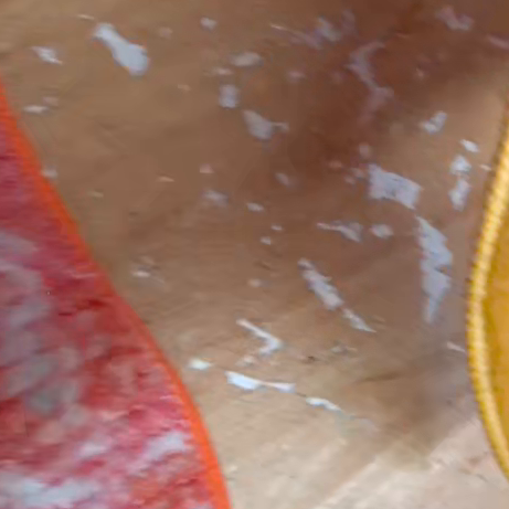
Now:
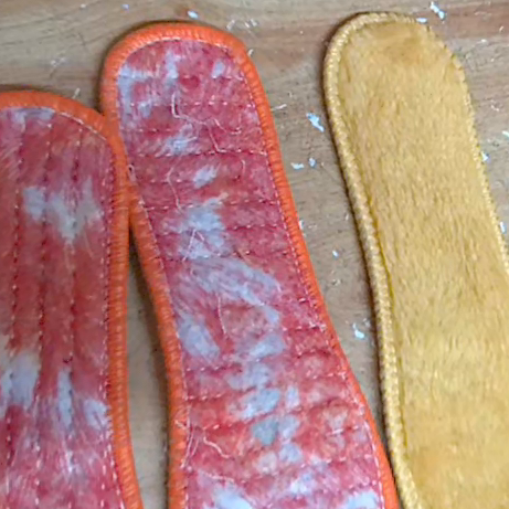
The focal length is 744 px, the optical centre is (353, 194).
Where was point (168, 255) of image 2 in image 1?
out of view
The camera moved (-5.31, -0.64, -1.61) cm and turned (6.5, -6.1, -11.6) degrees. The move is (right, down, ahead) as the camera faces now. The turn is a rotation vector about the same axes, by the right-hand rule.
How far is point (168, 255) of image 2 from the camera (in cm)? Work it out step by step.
Match in image 1: out of view, so can't triangulate
Estimated depth ≈ 24.3 cm
